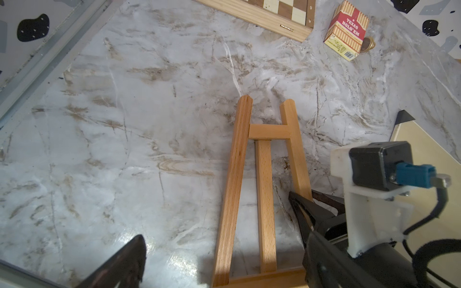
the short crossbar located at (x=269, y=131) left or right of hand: Right
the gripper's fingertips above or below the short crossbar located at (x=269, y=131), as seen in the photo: Below
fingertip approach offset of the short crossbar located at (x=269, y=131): 15 cm
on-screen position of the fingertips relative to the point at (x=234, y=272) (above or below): Above
